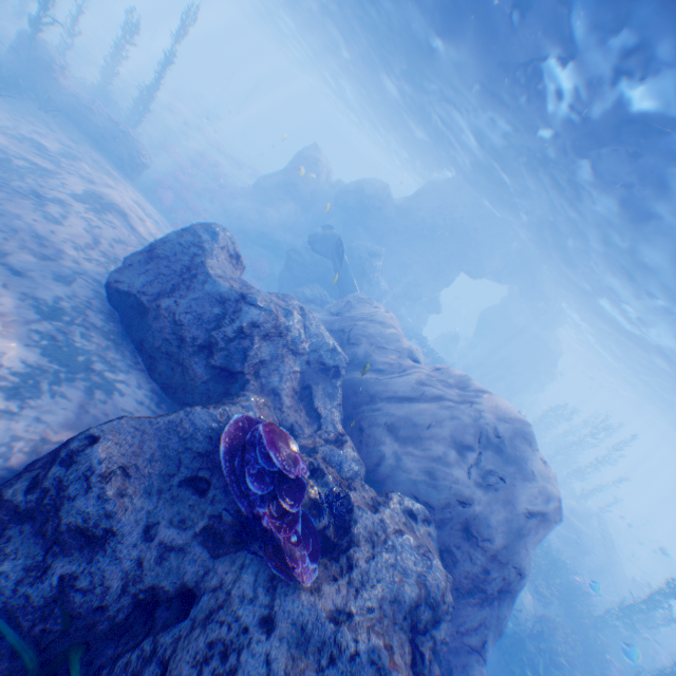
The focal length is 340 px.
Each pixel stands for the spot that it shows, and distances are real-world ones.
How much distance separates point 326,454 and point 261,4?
46.3 meters

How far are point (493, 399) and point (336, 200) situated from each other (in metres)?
22.5

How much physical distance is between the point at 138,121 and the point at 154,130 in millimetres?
5552

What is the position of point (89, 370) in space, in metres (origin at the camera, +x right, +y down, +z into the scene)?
(-4.31, 0.56, 5.85)

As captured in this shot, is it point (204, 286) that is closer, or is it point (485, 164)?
point (204, 286)

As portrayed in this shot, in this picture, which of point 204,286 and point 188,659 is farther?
point 204,286

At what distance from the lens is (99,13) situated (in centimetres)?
4172

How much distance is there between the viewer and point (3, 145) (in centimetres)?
1084

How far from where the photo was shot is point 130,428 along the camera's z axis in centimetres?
448

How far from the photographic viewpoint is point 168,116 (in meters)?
29.3

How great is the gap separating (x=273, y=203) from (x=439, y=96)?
13452 millimetres

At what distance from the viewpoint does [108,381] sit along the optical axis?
235 inches

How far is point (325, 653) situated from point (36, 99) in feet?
69.0

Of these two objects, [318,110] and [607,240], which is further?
[318,110]

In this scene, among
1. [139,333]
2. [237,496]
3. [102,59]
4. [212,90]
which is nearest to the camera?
[237,496]

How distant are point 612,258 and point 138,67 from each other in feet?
151

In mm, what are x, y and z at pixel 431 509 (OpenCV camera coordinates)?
(1815, 3333, 6562)

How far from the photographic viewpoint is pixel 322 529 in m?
4.81

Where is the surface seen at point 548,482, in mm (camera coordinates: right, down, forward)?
(4376, 2994, 7020)

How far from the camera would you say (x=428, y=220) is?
26.7 meters

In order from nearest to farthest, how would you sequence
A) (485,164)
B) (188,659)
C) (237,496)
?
(188,659), (237,496), (485,164)

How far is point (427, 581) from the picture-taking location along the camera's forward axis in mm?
4770

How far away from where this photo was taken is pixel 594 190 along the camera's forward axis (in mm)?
12859
